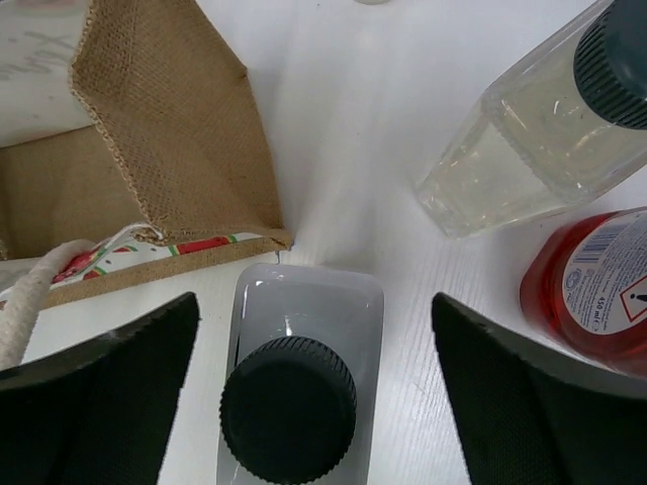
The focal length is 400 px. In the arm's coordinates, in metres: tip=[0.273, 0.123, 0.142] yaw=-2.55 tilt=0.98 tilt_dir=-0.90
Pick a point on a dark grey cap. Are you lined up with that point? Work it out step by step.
Dark grey cap: pixel (293, 404)
Going straight down, the gripper lands at: (313, 299)
Offset right in the picture ≈ 0.001 m
Offset up in the picture ≈ -0.024 m
Picture right, in the arm's axes = (cos(yaw), sin(yaw)) = (cos(-2.55), sin(-2.55)) = (-0.830, -0.558)
Picture up, in the arm's axes = (-sin(yaw), cos(yaw)) = (0.558, -0.830)
Move = offset right × picture right + offset up × picture up = 0.001 × (-0.830, -0.558) + (-0.024) × (0.558, -0.830) = (-0.014, 0.019) m
Goal = tip + move = (0.273, 0.123) + (-0.014, 0.019) = (0.259, 0.142) m
Distance to move = √((-0.014)² + 0.019²) = 0.024 m
Lined up (within 0.02 m)? 0.024 ≥ 0.02, so no
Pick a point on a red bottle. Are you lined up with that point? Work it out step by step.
Red bottle: pixel (591, 288)
Going straight down, the gripper lands at: (313, 299)
Offset right in the picture ≈ 0.130 m
Offset up in the picture ≈ 0.005 m
Picture right, in the arm's axes = (cos(yaw), sin(yaw)) = (cos(-2.55), sin(-2.55)) = (-0.830, -0.558)
Picture up, in the arm's axes = (-sin(yaw), cos(yaw)) = (0.558, -0.830)
Move = offset right × picture right + offset up × picture up = 0.130 × (-0.830, -0.558) + 0.005 × (0.558, -0.830) = (-0.105, -0.077) m
Goal = tip + move = (0.273, 0.123) + (-0.105, -0.077) = (0.168, 0.046) m
Distance to move = √((-0.105)² + (-0.077)²) = 0.130 m
Lined up (within 0.02 m)? 0.130 ≥ 0.02, so no
